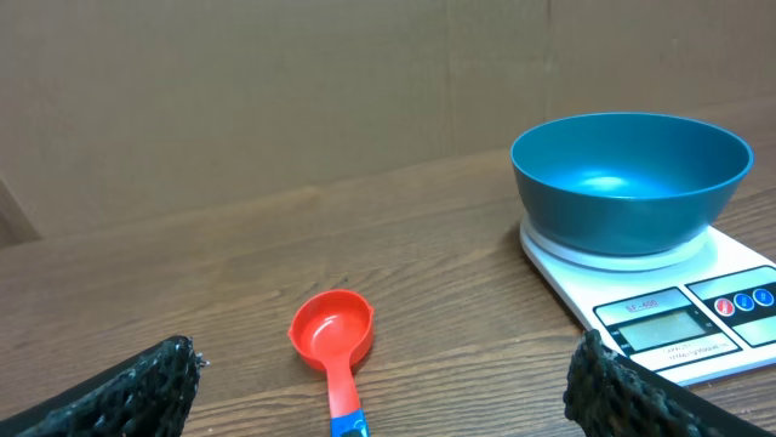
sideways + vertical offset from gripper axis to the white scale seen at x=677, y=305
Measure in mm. Move the gripper 204 mm right and 104 mm down.
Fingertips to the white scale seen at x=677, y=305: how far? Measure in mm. roughly 274 mm
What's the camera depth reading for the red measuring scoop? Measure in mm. It's roughly 324 mm from the lens.
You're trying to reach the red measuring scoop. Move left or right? left
